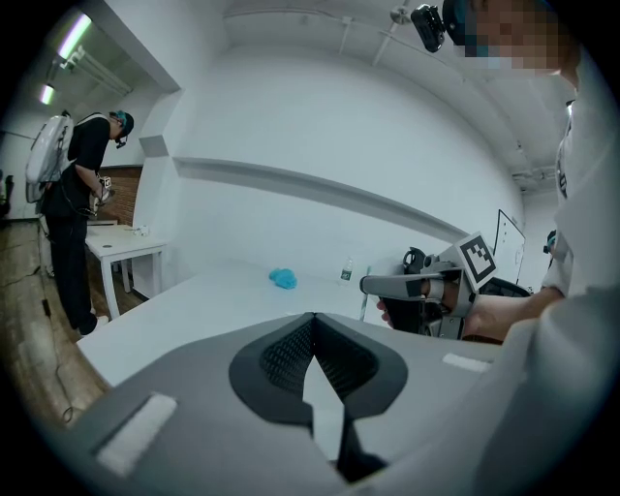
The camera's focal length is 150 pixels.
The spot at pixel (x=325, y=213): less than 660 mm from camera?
No.
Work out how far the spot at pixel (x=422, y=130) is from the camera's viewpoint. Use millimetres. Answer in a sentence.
The camera is separated from the spot at pixel (x=422, y=130) by 1000 mm.
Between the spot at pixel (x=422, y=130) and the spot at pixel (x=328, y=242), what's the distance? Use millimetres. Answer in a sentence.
A straight line from the spot at pixel (x=422, y=130) to the spot at pixel (x=328, y=242) would be 1470 mm long.
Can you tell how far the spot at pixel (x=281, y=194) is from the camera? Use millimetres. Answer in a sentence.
The picture puts the spot at pixel (x=281, y=194) at a depth of 1137 mm.
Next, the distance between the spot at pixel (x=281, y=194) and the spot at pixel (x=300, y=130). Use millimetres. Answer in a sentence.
The estimated distance from the spot at pixel (x=300, y=130) to the spot at pixel (x=281, y=194) is 531 mm.
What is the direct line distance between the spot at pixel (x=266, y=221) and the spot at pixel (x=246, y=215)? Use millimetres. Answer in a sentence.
Taking depth into account, the spot at pixel (x=266, y=221) and the spot at pixel (x=246, y=215) are 182 mm apart.
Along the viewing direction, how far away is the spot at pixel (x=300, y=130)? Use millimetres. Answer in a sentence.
In camera coordinates, the spot at pixel (x=300, y=130) has a depth of 954 mm.
